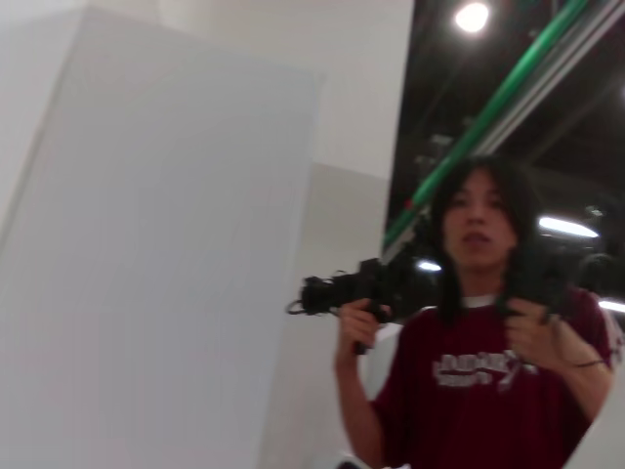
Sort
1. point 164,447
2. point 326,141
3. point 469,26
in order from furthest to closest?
1. point 469,26
2. point 326,141
3. point 164,447

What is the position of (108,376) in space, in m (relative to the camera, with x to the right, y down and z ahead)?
(-0.246, 0.174, 0.749)

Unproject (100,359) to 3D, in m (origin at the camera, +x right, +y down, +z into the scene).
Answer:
(-0.259, 0.153, 0.753)

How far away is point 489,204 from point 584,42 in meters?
2.055

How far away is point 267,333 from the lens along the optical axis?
2.653ft

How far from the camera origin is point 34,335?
0.746 m

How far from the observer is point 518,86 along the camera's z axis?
10.460 feet

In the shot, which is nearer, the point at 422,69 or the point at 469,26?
the point at 469,26

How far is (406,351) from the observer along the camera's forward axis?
3.934 feet

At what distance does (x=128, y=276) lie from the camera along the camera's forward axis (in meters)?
0.794

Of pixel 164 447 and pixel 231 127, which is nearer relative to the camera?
pixel 164 447

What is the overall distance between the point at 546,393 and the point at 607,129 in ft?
11.912

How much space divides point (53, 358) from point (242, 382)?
0.775ft

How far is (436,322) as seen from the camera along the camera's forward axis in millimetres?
1178

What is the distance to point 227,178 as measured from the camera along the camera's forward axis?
872mm

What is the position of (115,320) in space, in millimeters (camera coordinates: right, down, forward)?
(-245, 108, 771)

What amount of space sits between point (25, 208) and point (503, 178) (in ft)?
2.649

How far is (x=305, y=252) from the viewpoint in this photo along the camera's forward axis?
80.49 inches

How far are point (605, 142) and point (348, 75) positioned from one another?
2.683m

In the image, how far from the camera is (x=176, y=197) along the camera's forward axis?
844mm

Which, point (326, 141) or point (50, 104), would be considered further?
point (326, 141)

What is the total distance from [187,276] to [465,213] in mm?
570

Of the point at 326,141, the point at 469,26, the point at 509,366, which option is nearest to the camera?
the point at 509,366
